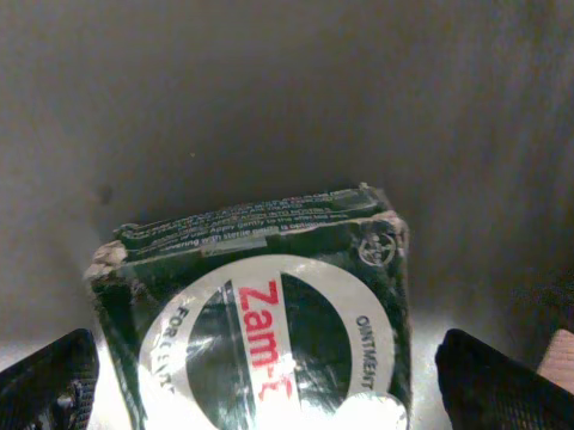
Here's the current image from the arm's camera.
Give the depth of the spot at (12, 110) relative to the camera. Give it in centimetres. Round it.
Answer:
8
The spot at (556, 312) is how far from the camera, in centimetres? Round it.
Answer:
10
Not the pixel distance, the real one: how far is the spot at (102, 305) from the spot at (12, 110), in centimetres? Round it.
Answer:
5
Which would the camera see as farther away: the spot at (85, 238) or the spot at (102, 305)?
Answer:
spot at (85, 238)
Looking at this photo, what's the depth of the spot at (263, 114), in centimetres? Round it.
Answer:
9
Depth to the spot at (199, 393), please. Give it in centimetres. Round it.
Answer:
8
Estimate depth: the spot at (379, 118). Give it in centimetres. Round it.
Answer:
10
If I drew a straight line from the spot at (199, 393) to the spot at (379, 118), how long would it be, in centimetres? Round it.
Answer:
7
